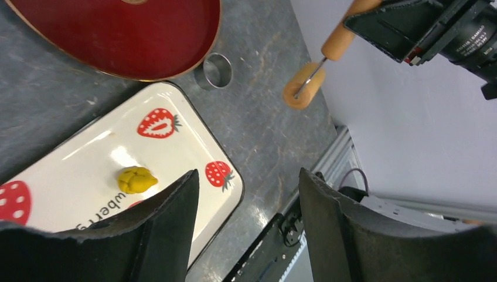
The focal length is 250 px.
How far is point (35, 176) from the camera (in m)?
0.287
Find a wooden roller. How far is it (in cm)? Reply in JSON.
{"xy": [300, 89], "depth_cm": 33.5}
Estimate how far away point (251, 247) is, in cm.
52.2
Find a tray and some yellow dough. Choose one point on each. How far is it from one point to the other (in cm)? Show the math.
Tray: pixel (63, 195), depth ≈ 30.5 cm
Yellow dough: pixel (137, 180), depth ≈ 33.3 cm
Gap across the image ≈ 7.9 cm
Depth gap = 33.3 - 30.5 = 2.8 cm
Distance = √(gap across the image² + depth gap²) = √(7.9² + 2.8²) = 8.4 cm
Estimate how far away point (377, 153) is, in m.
0.791
